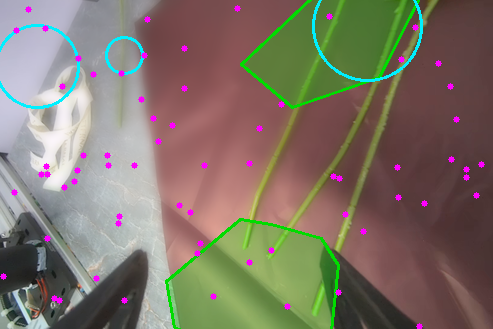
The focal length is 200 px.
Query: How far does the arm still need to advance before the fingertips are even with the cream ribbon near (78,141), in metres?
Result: 0.26
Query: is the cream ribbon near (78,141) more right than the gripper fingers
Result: No
